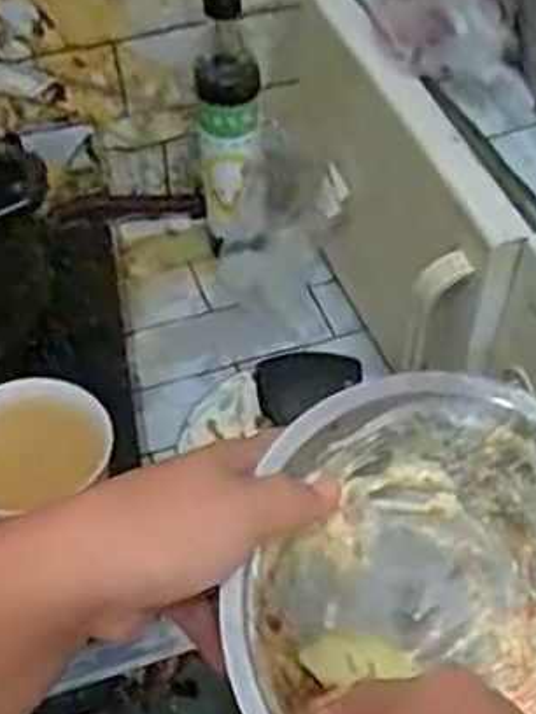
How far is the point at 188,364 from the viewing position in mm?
915

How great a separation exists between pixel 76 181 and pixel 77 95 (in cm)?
8.5

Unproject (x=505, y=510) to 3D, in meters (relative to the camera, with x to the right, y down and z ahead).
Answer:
(0.118, 0.076, 0.480)

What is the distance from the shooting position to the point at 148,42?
90.1cm

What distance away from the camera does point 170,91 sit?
94.3cm

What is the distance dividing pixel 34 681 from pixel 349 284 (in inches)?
26.56

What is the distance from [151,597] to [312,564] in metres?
0.12

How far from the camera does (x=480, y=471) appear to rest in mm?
474

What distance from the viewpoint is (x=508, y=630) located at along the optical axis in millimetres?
469

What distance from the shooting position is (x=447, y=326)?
2.250 feet

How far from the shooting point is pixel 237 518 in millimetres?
370

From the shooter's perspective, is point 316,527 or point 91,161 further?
point 91,161

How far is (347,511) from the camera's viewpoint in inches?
18.45

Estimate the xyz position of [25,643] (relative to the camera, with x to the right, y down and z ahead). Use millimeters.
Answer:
(-85, 101, 347)

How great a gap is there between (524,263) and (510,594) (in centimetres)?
25.3

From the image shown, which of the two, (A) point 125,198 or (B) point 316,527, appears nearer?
(B) point 316,527

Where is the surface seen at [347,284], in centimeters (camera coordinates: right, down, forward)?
(7.9, -6.8, 98.6)

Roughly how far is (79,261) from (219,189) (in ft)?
0.48

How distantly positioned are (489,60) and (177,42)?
0.33m

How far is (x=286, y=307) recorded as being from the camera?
0.96 meters
